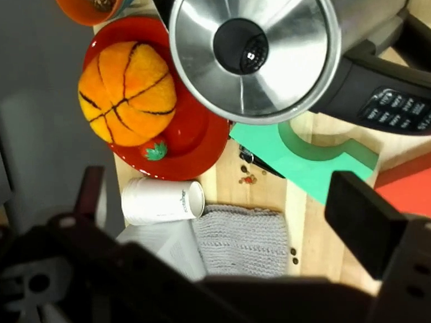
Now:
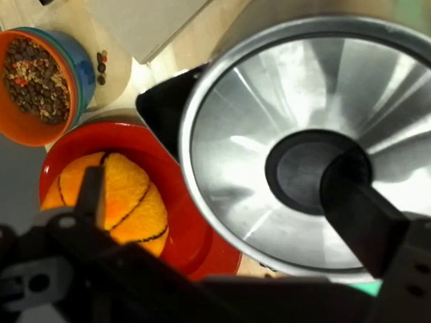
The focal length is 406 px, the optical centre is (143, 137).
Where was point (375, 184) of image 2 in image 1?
[268, 59]
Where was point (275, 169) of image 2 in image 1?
[219, 42]
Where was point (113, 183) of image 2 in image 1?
[138, 64]
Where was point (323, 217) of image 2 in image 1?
[239, 77]
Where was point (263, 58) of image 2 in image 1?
out of view
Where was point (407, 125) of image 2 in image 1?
[290, 25]
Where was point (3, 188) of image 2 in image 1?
[53, 78]
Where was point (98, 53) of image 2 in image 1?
out of view
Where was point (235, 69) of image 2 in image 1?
out of view
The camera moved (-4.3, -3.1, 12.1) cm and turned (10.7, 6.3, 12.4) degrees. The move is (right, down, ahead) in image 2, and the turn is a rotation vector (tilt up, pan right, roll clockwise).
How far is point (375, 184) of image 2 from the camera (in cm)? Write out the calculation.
Match in image 1: (268, 59)
Lens distortion: small
Without the rotation = (268, 59) rotated by (-10.7, -6.3, -12.4) degrees = (208, 117)
Shift in x = 208 - 375 = -167 px
Pixels from centre = 208 - 143 = 65 px
Depth = (focal length · move right - pixels from centre · move ahead) / shift = (406 · (-4.3) - 65 · 12.1) / (-167) = (-1745.8 - 786.5) / (-167) = -2532.3 / (-167) = 15.2 cm
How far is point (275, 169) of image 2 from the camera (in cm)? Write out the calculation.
Match in image 1: (219, 42)
Lens distortion: small
Without the rotation = (219, 42) rotated by (-10.7, -6.3, -12.4) degrees = (159, 111)
Shift in x = 159 - 275 = -116 px
Pixels from centre = 159 - 143 = 16 px
Depth = (focal length · move right - pixels from centre · move ahead) / shift = (406 · (-4.3) - 16 · 12.1) / (-116) = (-1745.8 - 193.6) / (-116) = -1939.4 / (-116) = 16.7 cm
